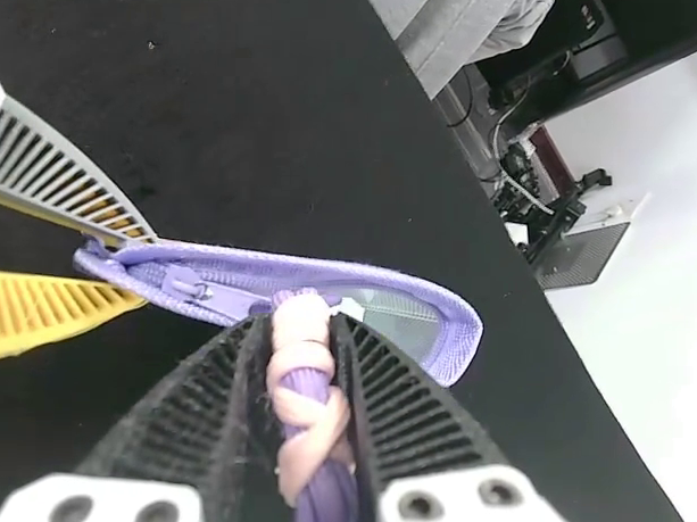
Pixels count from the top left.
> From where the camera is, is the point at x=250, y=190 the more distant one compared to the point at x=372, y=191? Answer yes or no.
No
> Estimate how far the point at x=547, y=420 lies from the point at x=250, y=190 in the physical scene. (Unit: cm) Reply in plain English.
It's about 35.4cm.
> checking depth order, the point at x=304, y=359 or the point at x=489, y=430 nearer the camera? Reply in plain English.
Should be the point at x=304, y=359.
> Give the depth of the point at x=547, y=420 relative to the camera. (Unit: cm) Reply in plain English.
Somewhere near 50.1cm.
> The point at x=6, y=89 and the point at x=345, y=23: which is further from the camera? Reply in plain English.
My answer is the point at x=345, y=23.
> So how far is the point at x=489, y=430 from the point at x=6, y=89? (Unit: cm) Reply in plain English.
approx 43.9cm
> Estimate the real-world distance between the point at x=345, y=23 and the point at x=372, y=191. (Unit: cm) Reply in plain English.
Close to 15.5cm.
